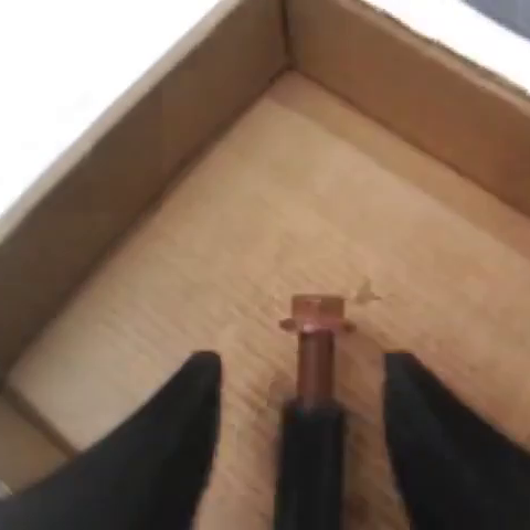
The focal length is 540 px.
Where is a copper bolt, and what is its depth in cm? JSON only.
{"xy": [317, 319], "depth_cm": 15.1}
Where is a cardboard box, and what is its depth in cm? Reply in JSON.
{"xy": [309, 146], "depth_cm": 19.5}
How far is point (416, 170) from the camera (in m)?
0.189
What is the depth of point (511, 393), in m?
0.164
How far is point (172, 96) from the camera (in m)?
0.168
